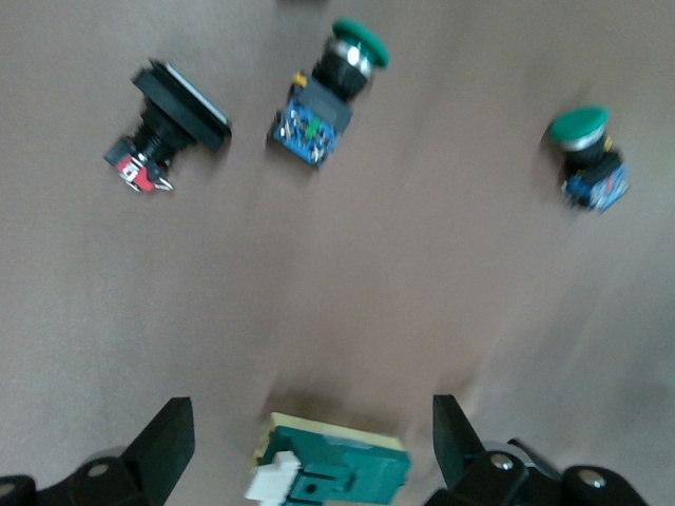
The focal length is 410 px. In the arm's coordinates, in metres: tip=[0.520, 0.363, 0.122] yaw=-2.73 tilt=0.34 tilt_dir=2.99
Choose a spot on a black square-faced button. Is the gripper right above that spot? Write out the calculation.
Black square-faced button: pixel (170, 127)
Going straight down, the gripper lands at: (269, 292)
Gap right in the image ≈ -0.048 m
Gap up in the image ≈ 0.107 m
Image right, in the arm's axes = (cos(yaw), sin(yaw)) = (cos(-2.73), sin(-2.73)) = (-0.916, -0.400)
Image up, in the arm's axes = (-sin(yaw), cos(yaw)) = (0.400, -0.916)
Move = gap right × image right + gap up × image up = -0.048 × (-0.916, -0.400) + 0.107 × (0.400, -0.916) = (0.087, -0.079) m
New position = tip + move = (0.520, 0.363) + (0.087, -0.079) = (0.607, 0.284) m
Length of the move = √(0.087² + (-0.079)²) = 0.118 m
Lined up (within 0.02 m)? 0.118 ≥ 0.02, so no
